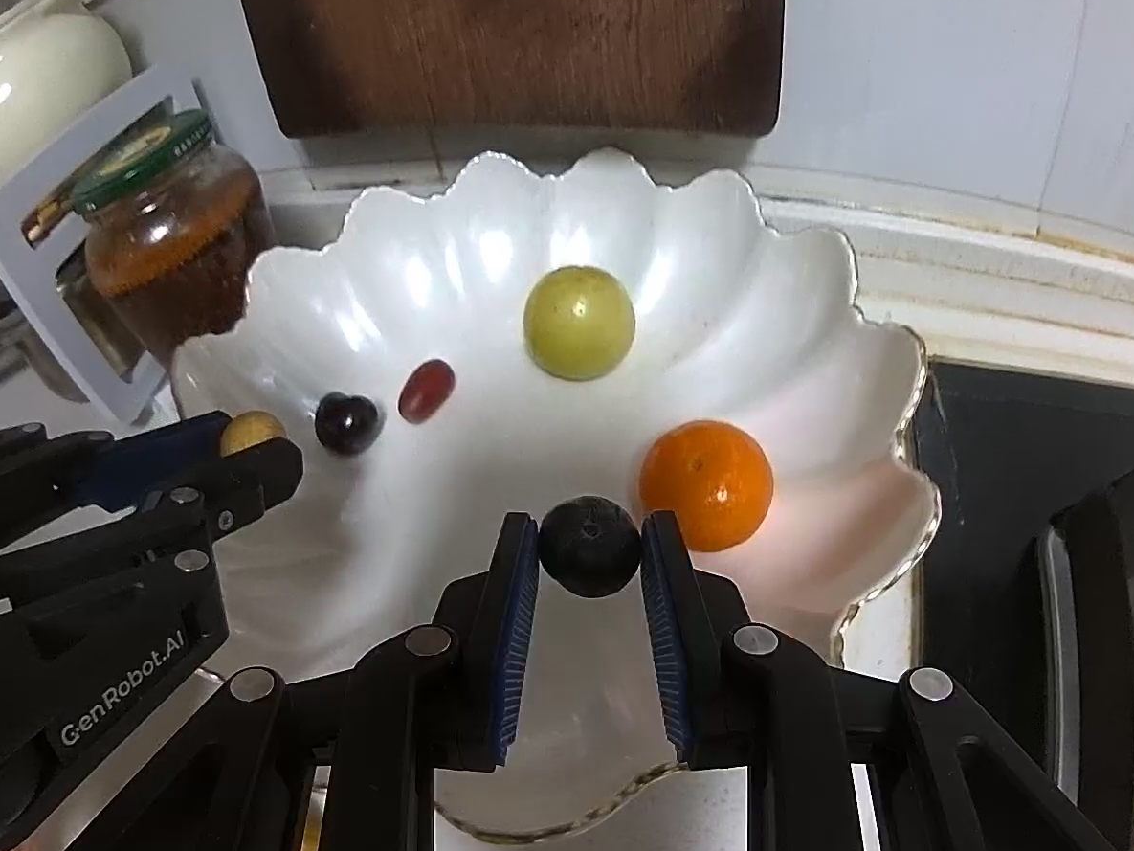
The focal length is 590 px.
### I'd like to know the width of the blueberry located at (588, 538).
2.2 cm

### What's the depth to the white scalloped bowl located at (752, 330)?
24.8 cm

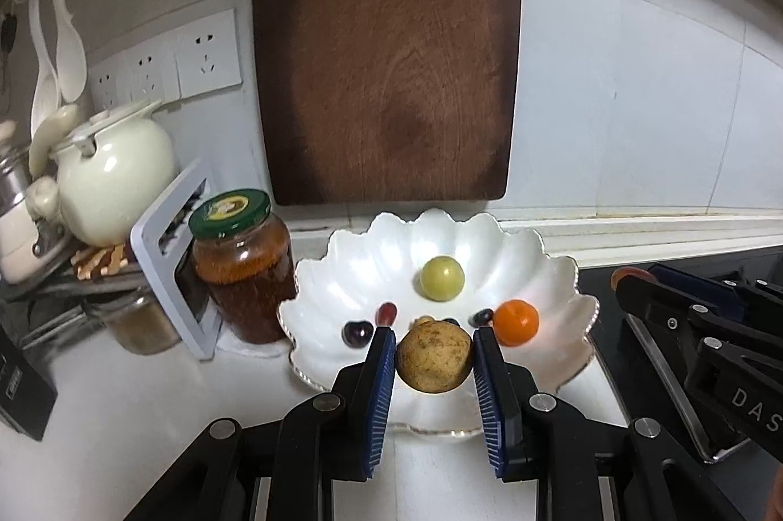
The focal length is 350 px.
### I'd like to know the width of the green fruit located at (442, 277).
4.8 cm

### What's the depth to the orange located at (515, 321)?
31.6 cm

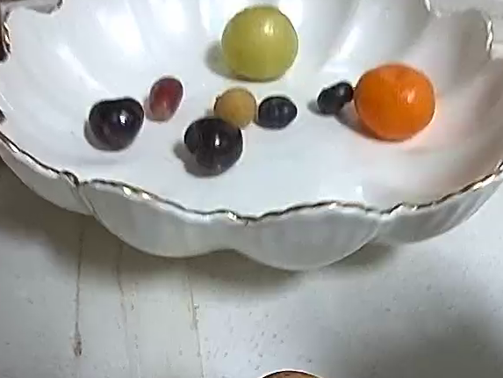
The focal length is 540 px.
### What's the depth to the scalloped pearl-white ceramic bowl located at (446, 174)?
25.8 cm

